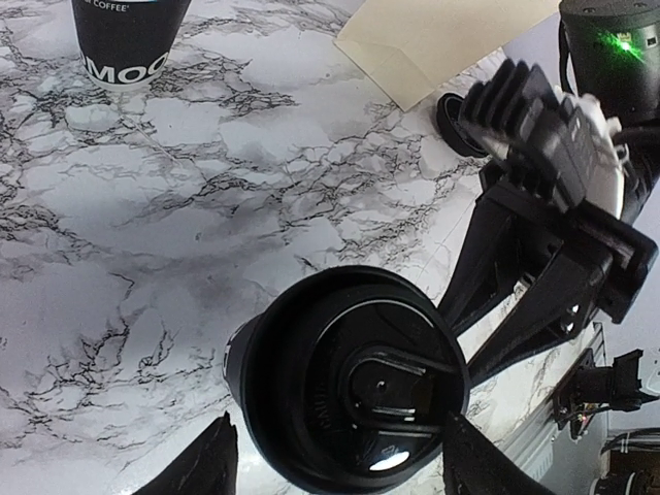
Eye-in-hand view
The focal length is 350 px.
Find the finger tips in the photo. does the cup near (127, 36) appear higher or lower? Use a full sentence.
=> In the photo, the cup near (127, 36) appears higher than the finger tips.
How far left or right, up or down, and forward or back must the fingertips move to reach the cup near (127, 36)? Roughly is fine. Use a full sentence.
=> The fingertips will meet the cup near (127, 36) after a gripper-frame move of 12 cm left, 14 cm up and 12 cm forward.
